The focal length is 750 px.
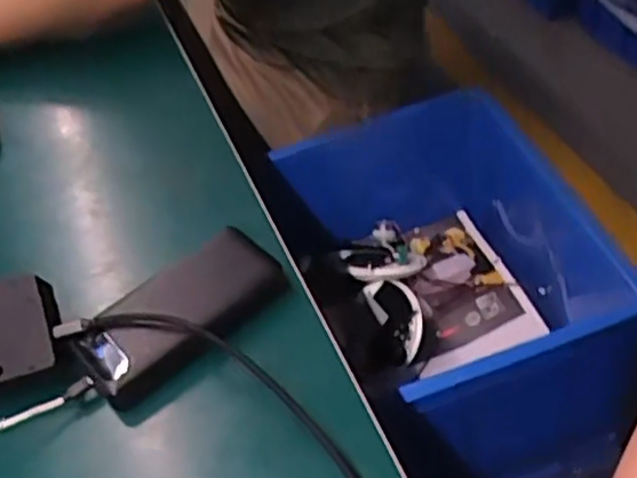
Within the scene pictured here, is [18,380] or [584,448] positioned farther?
[584,448]

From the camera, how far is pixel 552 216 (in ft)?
3.332

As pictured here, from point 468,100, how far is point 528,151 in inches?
5.05

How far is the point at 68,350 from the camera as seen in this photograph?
0.532 m

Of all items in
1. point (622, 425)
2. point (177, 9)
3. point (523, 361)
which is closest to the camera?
point (523, 361)

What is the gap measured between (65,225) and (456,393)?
15.18 inches

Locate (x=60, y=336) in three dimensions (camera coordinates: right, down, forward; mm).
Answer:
(-182, 70, 538)

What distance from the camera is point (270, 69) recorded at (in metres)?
1.042

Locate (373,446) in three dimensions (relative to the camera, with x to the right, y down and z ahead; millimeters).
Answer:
(37, 138, 489)

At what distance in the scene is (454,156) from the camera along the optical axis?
0.990 meters

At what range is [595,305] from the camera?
90.1 cm

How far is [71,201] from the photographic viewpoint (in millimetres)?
707

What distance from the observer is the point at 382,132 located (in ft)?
3.158

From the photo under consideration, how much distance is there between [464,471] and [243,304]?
45.0cm

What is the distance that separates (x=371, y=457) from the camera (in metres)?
0.479

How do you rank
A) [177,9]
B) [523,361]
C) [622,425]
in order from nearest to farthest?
[523,361], [622,425], [177,9]

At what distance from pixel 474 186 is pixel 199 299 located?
1.948ft

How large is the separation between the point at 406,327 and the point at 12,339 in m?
0.475

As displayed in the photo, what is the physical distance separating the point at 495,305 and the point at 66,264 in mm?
534

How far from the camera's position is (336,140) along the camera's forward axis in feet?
3.170

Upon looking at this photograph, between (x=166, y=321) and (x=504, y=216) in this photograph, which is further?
(x=504, y=216)

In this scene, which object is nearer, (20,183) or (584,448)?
(20,183)

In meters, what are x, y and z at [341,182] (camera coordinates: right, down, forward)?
(0.032, -0.077, 1.043)
